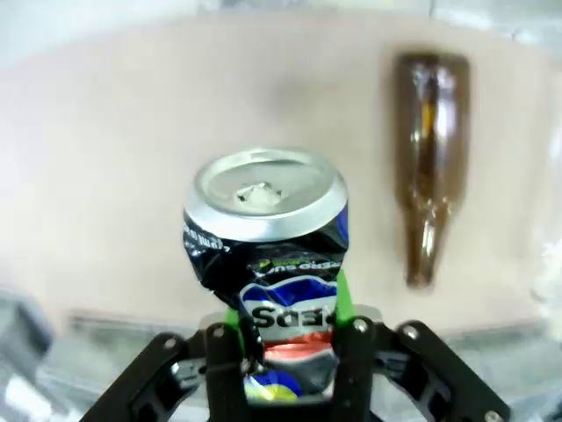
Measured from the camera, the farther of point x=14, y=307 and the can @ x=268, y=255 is point x=14, y=307.
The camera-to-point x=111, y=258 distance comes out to 29.9 cm.
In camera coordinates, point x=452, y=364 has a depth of 8.2 cm.
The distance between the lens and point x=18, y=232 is 29.6 cm.
